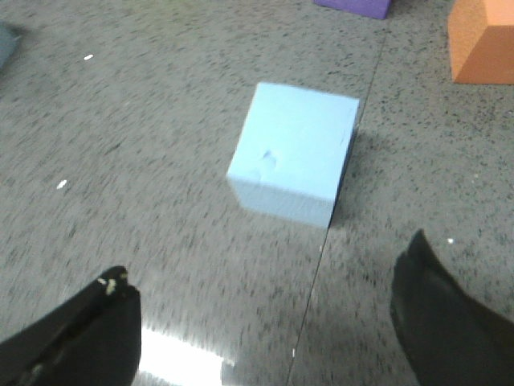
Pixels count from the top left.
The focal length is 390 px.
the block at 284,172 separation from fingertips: 10 cm
